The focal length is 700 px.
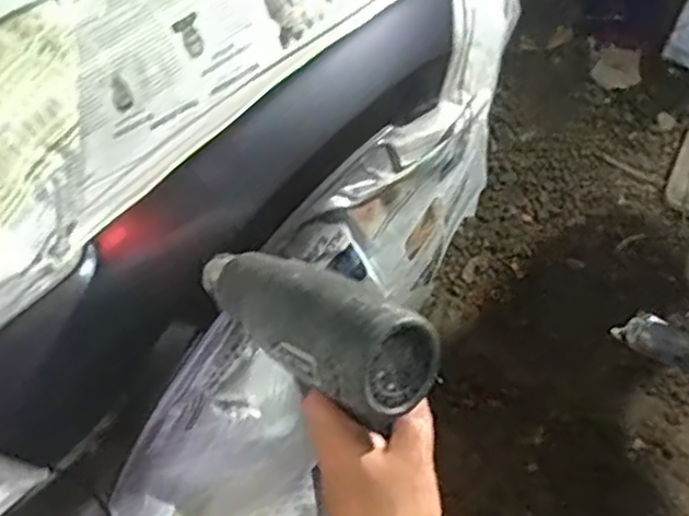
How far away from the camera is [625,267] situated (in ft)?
4.913

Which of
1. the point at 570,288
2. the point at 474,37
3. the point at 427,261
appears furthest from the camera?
the point at 570,288

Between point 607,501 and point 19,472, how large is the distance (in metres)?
1.155

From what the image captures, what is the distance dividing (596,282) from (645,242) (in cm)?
17.8

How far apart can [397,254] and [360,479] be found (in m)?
0.603

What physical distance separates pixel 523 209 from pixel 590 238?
20.7 cm

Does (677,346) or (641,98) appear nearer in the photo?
(677,346)

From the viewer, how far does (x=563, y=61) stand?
1.801 metres

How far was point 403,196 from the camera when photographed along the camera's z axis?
2.942ft

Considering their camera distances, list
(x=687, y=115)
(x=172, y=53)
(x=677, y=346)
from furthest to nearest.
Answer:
(x=687, y=115), (x=172, y=53), (x=677, y=346)

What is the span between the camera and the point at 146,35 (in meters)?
0.569

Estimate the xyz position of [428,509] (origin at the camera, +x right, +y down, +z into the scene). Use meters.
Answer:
(0.049, 0.148, 0.414)

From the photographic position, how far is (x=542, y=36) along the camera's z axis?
1817mm

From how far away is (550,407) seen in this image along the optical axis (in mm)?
1482

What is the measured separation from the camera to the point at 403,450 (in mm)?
424

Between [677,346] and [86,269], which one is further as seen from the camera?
[86,269]

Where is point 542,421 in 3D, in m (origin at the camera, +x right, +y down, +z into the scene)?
(0.412, 0.339, 1.457)

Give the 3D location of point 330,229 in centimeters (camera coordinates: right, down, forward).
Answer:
(-1.6, -3.3, 80.0)

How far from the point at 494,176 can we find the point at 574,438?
2.063 ft

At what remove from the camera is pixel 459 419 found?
1.402 m

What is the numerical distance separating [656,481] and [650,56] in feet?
3.454

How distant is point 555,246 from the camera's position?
5.006ft

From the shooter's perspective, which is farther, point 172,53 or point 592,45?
point 592,45
